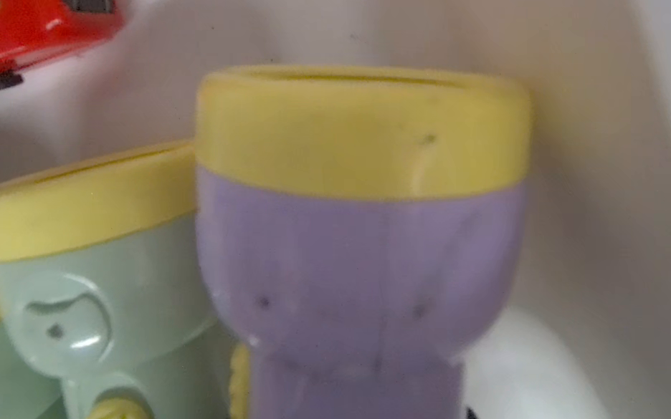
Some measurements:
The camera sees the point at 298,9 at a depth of 10.7 centimetres.
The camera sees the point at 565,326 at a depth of 11.6 centimetres.
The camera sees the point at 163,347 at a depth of 8.8 centimetres.
